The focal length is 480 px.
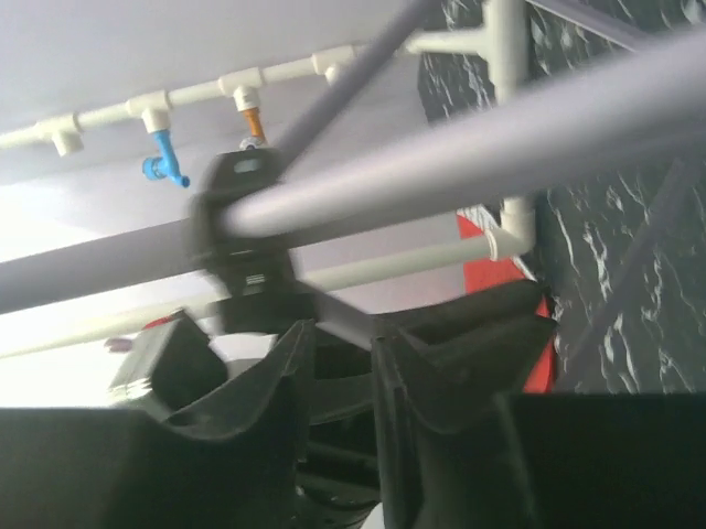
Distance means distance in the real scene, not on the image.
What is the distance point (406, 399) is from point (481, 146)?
5.2 centimetres

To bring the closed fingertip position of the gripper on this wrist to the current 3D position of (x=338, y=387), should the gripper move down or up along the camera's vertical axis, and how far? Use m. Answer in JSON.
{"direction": "down", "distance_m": 0.032}

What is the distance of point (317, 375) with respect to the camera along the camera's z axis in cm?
21.9

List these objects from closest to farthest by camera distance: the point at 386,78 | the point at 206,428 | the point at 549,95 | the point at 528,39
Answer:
the point at 206,428, the point at 549,95, the point at 528,39, the point at 386,78

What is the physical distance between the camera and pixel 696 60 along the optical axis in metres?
0.078

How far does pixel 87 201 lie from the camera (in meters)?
0.873

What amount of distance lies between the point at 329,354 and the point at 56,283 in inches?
4.43

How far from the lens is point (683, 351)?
307mm

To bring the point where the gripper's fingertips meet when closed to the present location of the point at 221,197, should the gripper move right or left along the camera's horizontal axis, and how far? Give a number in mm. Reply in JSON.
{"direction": "left", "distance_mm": 31}

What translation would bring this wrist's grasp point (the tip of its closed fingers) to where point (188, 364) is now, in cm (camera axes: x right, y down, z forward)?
(-6.4, 2.5, 6.2)

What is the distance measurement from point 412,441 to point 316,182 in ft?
0.247

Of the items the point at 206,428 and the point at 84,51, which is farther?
the point at 84,51

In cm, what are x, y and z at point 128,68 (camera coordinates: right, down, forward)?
(-33.4, -29.2, 70.7)

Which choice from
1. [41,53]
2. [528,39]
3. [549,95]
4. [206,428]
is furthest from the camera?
[41,53]

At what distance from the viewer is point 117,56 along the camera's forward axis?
0.679 metres

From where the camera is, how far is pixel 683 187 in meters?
0.276

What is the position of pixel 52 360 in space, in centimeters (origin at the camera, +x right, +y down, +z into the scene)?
(-52.6, 16.9, 82.4)

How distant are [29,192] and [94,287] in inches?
34.64

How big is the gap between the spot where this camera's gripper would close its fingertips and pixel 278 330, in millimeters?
19

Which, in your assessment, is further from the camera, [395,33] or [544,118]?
[395,33]

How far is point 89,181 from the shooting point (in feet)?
2.871

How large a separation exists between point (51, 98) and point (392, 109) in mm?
572

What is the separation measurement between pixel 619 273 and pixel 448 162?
0.318 m

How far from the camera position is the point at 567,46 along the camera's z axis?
36.0cm

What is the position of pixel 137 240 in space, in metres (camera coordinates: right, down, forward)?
(-0.075, -0.008, 0.166)

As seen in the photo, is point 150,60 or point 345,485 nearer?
point 345,485

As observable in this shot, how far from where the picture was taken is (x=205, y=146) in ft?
2.989
